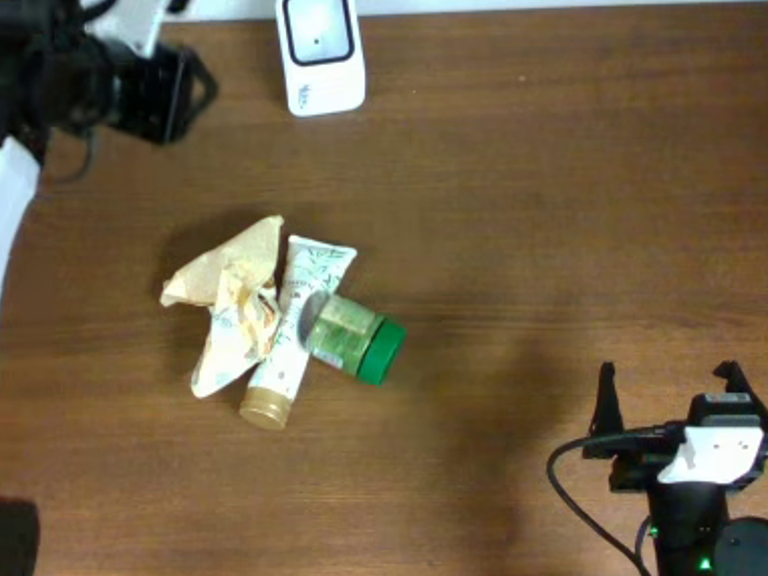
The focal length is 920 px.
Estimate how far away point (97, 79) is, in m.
0.578
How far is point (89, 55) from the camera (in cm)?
57.5
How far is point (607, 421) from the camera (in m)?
0.720
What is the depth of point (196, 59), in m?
0.640
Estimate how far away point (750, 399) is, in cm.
72.9
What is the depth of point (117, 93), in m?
0.599
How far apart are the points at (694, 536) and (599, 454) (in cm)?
9.1
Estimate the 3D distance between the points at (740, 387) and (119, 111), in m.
0.527
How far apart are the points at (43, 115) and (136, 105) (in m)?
0.137
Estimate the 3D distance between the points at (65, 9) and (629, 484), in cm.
54.8
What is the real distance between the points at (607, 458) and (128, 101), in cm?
46.5
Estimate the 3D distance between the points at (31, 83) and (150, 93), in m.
0.157
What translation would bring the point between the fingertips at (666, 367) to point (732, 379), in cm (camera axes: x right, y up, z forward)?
4.5, -0.8, -2.5
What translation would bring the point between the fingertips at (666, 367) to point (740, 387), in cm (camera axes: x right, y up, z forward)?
4.8, -1.4, -3.2
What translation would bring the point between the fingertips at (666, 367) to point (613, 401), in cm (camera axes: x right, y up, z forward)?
-5.6, -2.5, -3.5
